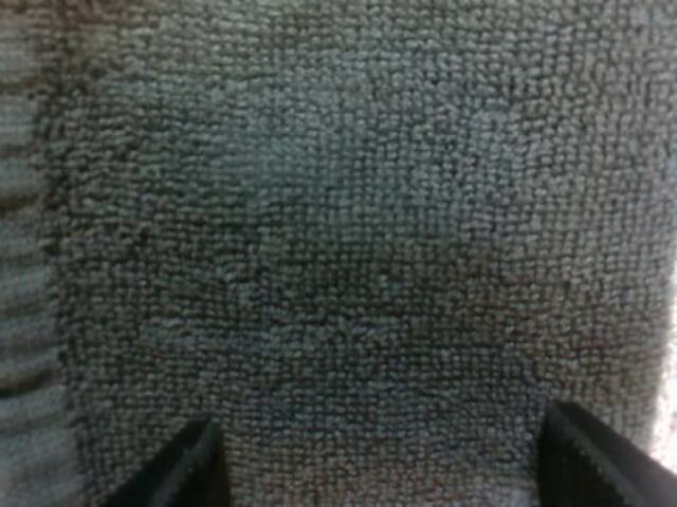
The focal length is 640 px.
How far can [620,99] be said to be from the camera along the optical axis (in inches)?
4.22

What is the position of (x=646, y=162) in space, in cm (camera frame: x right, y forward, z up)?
(5.0, 11.0, 1.7)

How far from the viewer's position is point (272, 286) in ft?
0.358

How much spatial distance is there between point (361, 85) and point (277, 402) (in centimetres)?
5.7

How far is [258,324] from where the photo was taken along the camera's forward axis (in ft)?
0.364

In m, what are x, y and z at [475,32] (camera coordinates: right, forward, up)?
(0.019, 0.102, 0.037)

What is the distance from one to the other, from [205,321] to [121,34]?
4.7 cm

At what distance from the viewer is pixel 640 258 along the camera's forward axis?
0.373 feet

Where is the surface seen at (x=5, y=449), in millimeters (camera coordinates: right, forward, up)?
(-59, 109, -31)

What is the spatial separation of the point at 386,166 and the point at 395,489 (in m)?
0.060

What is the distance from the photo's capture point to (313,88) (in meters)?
0.098

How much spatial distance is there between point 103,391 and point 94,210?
0.098 feet

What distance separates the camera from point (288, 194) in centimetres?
10.2

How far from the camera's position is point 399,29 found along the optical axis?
101 millimetres

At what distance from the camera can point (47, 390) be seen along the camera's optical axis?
0.108 metres

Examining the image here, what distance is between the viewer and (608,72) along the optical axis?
10.6 centimetres

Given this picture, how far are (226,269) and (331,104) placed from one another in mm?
32

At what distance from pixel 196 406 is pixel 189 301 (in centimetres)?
1.8
